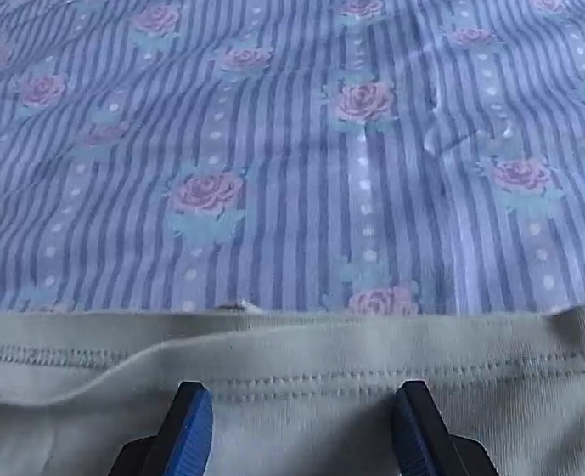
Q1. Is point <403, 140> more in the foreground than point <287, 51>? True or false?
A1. true

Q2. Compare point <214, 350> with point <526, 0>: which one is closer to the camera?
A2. point <214, 350>

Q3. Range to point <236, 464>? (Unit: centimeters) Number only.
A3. 11.4

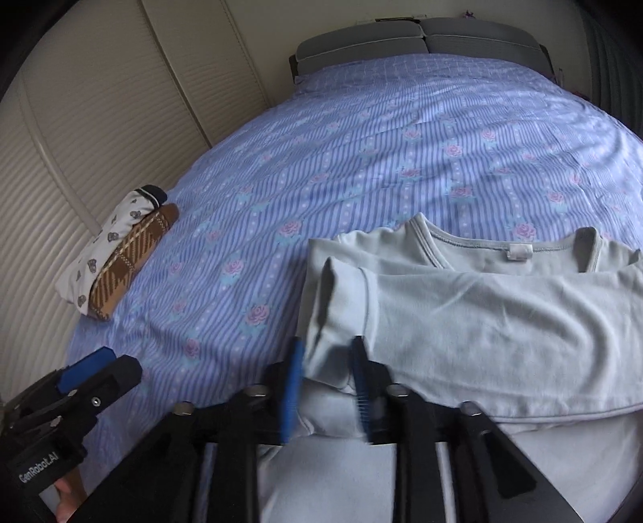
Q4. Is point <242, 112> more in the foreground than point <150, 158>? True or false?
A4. false

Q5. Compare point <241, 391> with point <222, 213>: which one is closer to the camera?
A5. point <241, 391>

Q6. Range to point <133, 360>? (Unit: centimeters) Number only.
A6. 10.3

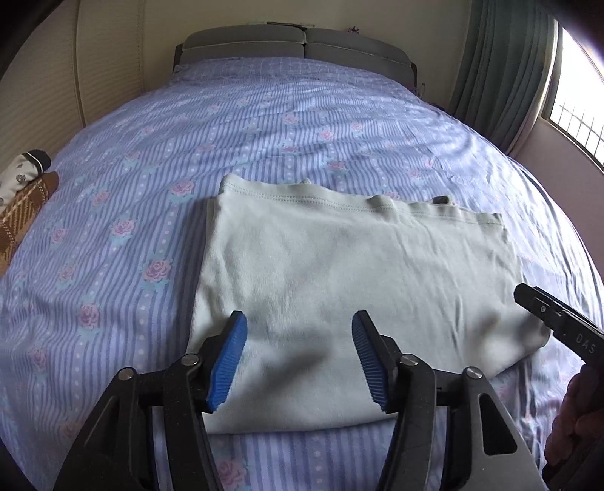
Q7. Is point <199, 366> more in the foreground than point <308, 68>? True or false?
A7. true

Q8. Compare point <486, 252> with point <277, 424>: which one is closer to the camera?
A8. point <277, 424>

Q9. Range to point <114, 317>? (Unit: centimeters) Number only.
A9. 11.5

